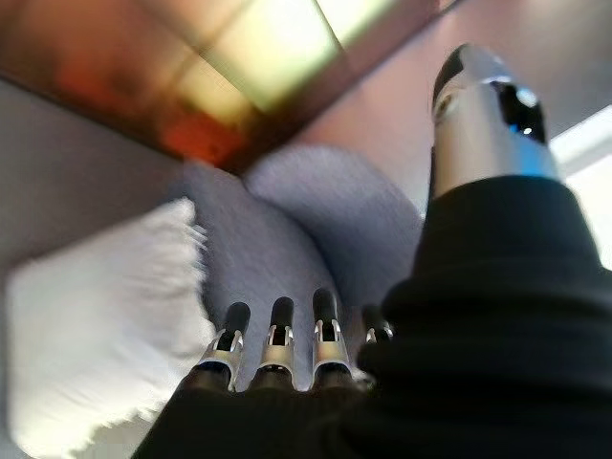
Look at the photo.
Tell me if the cushion at pixel [96, 334] is beyond 30 cm from the camera. Return a boolean.
True
Estimate the distance from the camera to point [142, 297]. (in centimetres) No need to be exact. Digits only.
49
How much extra distance from the camera does point [160, 61] have compared with point [210, 187]? (in centimetres) No need to be exact. Digits only.
29
Distance, point [210, 187] to the cushion at pixel [96, 334]? (in centimetres) No need to be exact. Digits only.
36
Give me the range from the camera to point [349, 55]. (in centimetres) No need to be exact. Digits only.
124
